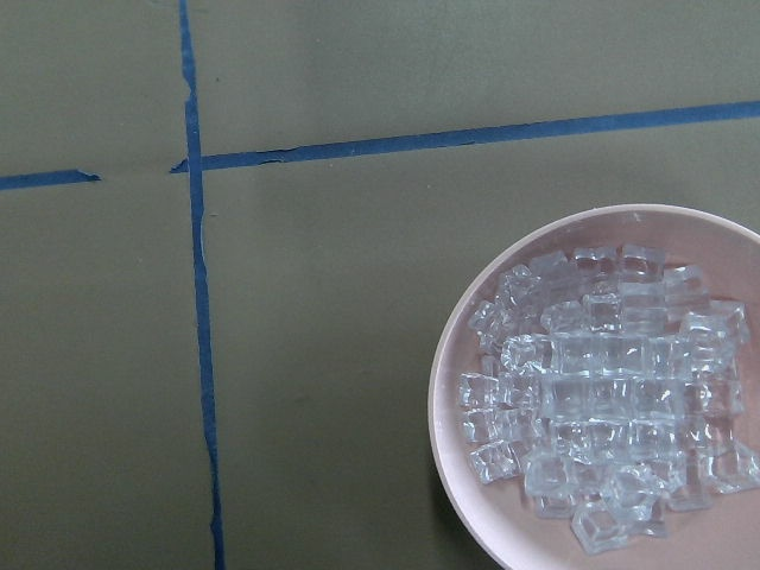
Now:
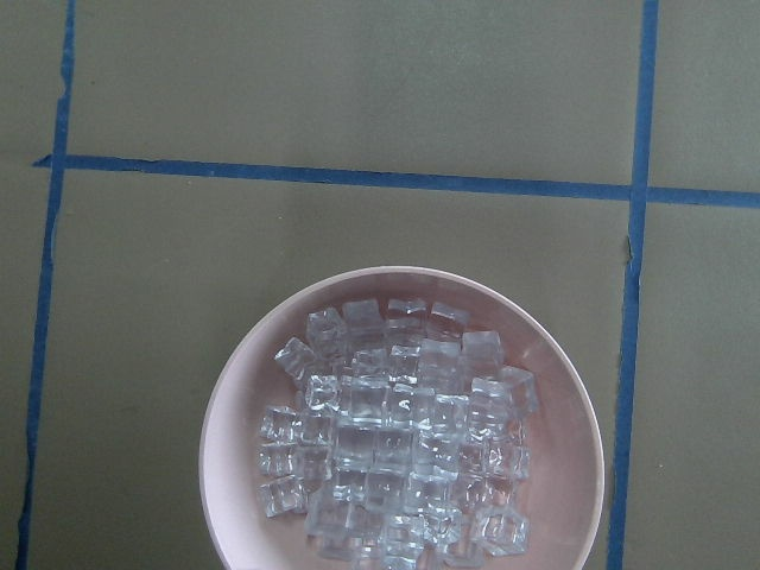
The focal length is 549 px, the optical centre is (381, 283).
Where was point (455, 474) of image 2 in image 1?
[679, 417]
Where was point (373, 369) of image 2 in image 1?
[570, 322]
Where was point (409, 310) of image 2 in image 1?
[595, 257]
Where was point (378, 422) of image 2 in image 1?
[586, 374]
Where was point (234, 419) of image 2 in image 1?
[445, 389]
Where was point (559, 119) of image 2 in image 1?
[711, 39]
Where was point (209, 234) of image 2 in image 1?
[359, 214]
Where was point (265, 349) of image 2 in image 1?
[463, 316]
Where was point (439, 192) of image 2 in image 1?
[594, 135]
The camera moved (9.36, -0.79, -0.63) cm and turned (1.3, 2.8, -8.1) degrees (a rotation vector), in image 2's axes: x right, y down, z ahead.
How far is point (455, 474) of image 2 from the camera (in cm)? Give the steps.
Same point in image 1: (679, 417)
Lens distortion: small
Corrected for the turn = (679, 417) rotated by (-1.3, -2.8, 8.1) degrees = (625, 465)
Disparity in x = 625 − 455 = 170 px
Pixels from centre = 625 − 381 = 244 px
Depth = (focal length × move right − pixels from centre × move ahead) / disparity = (549 × 9.36 − 244 × (-0.63)) / 170 = (5138.64 − (-153.72)) / 170 = 5292.36 / 170 = 31.1 cm
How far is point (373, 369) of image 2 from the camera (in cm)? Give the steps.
Same point in image 1: (570, 322)
Lens distortion: small
Corrected for the turn = (570, 322) rotated by (-1.3, -2.8, 8.1) degrees = (533, 358)
Disparity in x = 533 − 373 = 160 px
Pixels from centre = 533 − 381 = 152 px
Depth = (focal length × move right − pixels from centre × move ahead) / disparity = (549 × 9.36 − 152 × (-0.63)) / 160 = (5138.64 − (-95.76)) / 160 = 5234.4 / 160 = 32.7 cm
